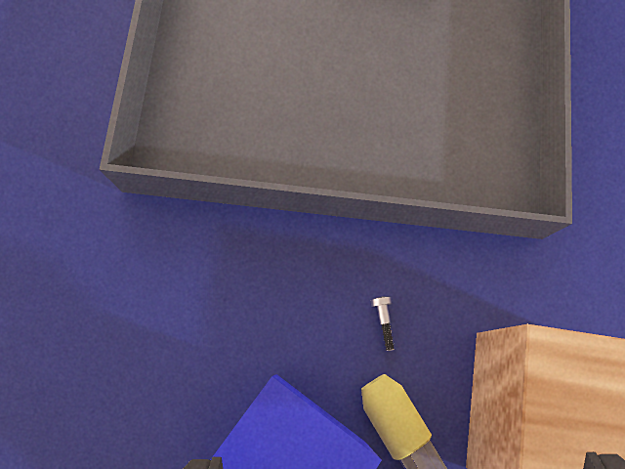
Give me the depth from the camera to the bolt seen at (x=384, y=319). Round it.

0.19 m

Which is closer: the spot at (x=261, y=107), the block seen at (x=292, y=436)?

the block seen at (x=292, y=436)

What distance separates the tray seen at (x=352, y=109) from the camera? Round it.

0.21 m

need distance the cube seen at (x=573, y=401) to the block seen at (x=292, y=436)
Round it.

0.08 m

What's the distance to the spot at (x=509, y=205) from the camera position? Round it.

0.20 m

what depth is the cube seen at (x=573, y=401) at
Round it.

0.15 m

